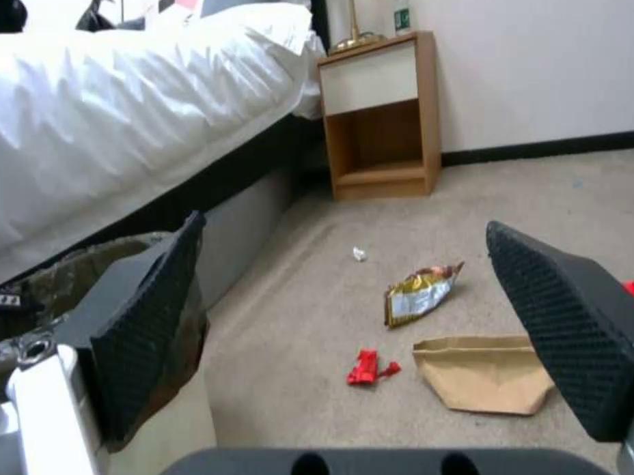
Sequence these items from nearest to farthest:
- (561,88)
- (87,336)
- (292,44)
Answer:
1. (87,336)
2. (292,44)
3. (561,88)

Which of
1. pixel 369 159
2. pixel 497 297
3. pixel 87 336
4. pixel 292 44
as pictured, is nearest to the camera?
pixel 87 336

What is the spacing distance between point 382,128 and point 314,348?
38.24 inches

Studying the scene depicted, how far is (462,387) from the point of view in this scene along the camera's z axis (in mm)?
485

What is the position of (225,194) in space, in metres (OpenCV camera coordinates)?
(-0.267, -0.094, 0.970)

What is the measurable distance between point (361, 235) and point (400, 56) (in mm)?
463

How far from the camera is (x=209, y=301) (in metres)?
0.898

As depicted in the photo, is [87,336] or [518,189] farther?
[518,189]

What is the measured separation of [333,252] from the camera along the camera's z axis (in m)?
1.006

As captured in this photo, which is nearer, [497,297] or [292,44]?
[497,297]

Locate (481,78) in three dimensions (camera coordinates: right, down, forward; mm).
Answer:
(636, -459, 1266)

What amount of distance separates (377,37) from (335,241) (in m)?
0.623

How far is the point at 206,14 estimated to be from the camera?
1.321 metres

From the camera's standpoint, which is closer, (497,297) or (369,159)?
(497,297)

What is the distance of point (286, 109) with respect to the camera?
1104 millimetres

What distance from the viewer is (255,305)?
86.3 cm

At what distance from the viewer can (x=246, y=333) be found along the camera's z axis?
0.770 meters

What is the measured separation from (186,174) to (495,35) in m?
1.140

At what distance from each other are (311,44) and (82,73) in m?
0.700

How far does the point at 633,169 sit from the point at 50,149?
4.883ft

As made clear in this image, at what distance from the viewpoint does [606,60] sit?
1.088 m

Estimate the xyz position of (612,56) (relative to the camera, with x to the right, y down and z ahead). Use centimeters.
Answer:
(98.1, -45.0, 107.9)

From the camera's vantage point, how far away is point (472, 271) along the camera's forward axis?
76.2 centimetres
